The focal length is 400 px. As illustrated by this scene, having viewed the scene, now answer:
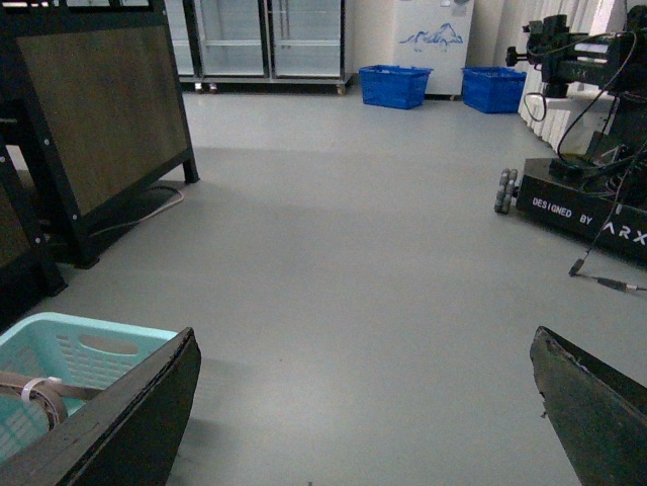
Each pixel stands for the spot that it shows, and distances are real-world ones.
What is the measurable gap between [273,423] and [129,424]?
0.680 metres

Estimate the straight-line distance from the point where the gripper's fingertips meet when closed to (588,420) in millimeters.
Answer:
51

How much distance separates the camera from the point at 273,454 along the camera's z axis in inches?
25.48

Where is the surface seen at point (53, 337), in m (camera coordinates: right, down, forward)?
(-0.430, 0.142, 0.633)

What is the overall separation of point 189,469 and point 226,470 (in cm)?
6.0

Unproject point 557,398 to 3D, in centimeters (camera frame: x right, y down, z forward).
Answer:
(5.1, 3.3, 8.8)

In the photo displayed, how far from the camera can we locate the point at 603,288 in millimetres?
1020

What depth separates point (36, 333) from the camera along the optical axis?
61.3 cm

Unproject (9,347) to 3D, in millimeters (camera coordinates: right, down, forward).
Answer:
(-452, 144, 573)

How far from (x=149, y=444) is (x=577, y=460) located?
86 mm

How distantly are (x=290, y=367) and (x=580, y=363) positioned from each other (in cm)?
76.7

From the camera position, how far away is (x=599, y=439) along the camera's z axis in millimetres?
77

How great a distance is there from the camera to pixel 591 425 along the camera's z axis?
0.257 feet

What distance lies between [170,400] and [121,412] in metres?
0.015

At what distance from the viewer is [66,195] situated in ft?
3.449

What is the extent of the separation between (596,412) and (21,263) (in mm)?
1170

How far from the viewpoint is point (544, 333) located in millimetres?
92

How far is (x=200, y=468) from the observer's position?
62.9 centimetres

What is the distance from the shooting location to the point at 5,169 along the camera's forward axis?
0.892 m
